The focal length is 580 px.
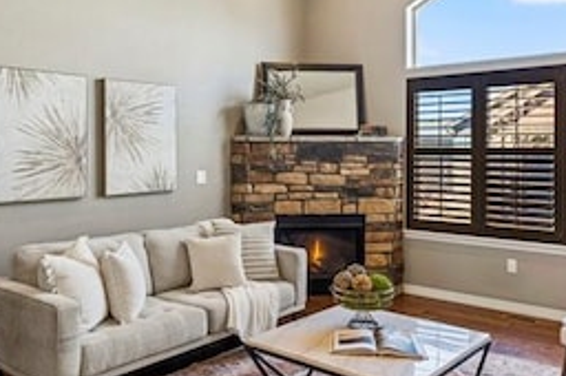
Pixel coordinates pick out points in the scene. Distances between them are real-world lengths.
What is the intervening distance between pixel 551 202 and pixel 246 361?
2.78m

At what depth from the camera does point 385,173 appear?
17.8 feet

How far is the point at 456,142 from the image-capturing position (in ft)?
17.4

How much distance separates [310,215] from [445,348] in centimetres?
266

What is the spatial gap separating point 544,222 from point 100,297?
3531 mm

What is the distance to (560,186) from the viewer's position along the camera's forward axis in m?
4.73

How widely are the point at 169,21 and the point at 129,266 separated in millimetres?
2316

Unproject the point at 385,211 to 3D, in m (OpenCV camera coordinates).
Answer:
(0.94, 0.19, 5.43)

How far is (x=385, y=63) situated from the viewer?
567 cm

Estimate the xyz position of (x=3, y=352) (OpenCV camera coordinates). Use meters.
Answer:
(-1.53, 0.89, 3.21)

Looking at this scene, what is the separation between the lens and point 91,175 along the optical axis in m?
4.28

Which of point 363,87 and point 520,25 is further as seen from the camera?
point 363,87

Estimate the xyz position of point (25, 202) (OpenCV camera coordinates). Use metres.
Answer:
(-1.73, 0.08, 3.88)

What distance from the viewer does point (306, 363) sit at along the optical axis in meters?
2.68

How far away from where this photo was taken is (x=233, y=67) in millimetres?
5433

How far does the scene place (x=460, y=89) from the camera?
17.2 feet

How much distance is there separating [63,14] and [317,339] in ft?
9.31

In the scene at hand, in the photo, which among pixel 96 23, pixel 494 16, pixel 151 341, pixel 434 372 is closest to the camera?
pixel 434 372

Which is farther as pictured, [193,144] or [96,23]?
[193,144]

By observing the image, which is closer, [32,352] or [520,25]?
[32,352]

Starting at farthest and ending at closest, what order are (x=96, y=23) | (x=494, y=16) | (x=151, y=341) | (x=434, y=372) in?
(x=494, y=16), (x=96, y=23), (x=151, y=341), (x=434, y=372)

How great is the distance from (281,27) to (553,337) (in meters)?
3.76

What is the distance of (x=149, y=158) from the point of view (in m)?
4.64
